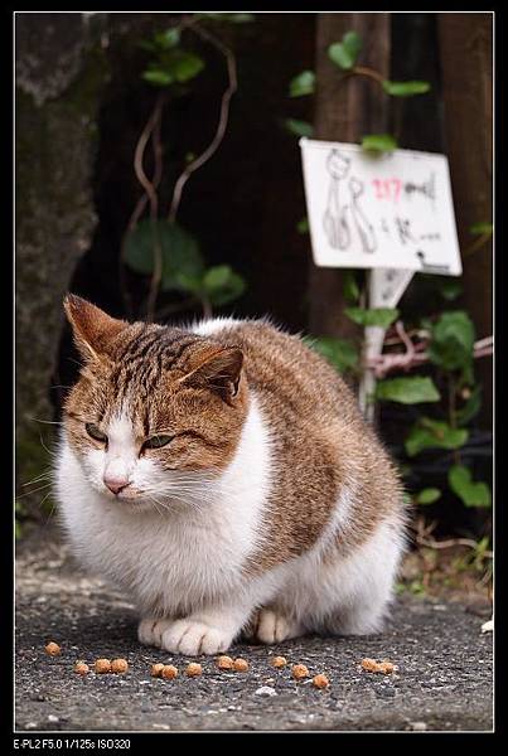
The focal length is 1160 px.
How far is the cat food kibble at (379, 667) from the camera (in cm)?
328.9
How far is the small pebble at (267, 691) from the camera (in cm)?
300.0
